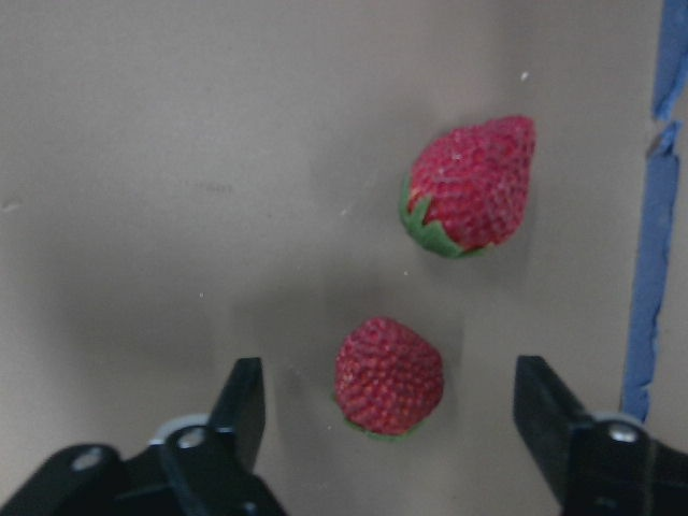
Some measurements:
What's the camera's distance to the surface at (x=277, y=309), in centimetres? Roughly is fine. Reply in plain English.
The depth of the surface at (x=277, y=309) is 16 centimetres.
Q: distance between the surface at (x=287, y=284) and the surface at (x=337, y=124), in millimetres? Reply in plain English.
The direct distance between the surface at (x=287, y=284) and the surface at (x=337, y=124) works out to 50 millimetres.
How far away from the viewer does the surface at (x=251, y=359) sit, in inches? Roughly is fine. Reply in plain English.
The surface at (x=251, y=359) lies at roughly 6 inches from the camera.
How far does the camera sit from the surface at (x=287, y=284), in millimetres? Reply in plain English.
The surface at (x=287, y=284) lies at roughly 153 millimetres from the camera.
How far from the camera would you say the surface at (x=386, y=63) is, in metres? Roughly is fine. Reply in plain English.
In this image, the depth of the surface at (x=386, y=63) is roughly 0.14 metres.
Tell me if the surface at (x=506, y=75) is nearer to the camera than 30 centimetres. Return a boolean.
True
